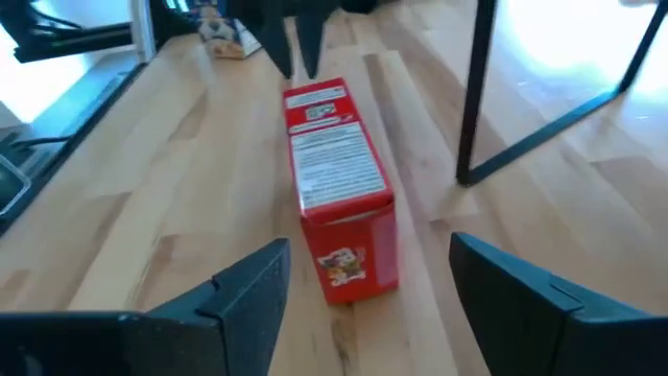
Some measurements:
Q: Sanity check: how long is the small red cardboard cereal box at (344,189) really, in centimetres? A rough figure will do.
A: roughly 13 cm
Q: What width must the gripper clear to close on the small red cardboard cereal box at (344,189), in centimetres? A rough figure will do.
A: roughly 4 cm
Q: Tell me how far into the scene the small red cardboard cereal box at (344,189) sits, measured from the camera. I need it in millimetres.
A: roughly 142 mm
